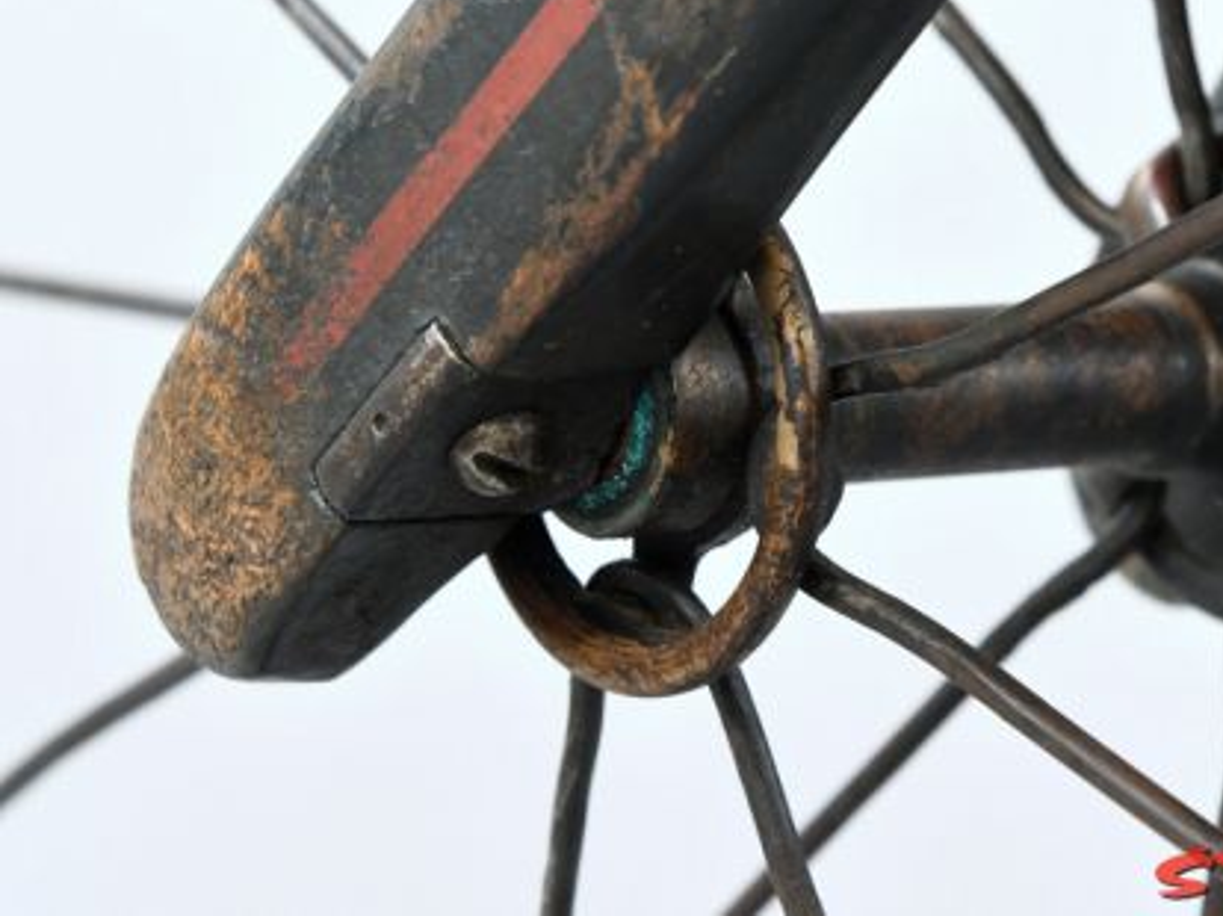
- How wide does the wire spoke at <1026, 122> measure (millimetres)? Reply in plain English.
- About 4 mm across.
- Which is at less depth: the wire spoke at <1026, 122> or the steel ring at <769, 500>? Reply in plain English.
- The steel ring, I think.
